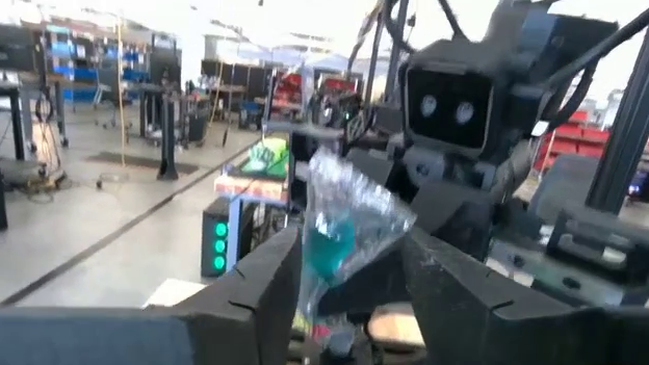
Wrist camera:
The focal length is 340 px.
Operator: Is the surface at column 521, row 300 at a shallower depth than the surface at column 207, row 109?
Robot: yes
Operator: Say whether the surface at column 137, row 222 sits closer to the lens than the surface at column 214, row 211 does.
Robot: no
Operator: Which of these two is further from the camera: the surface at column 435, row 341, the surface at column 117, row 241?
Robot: the surface at column 117, row 241
